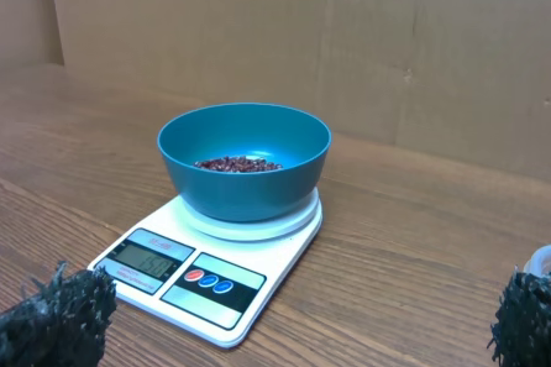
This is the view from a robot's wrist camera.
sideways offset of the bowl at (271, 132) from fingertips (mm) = left by 49
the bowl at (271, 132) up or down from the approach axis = down
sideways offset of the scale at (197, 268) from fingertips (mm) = left by 97
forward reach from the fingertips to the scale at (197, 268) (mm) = 191
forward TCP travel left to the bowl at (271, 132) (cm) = 36.4
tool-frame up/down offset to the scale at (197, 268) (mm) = down by 164
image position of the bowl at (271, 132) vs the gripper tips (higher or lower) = higher
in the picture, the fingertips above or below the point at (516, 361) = above
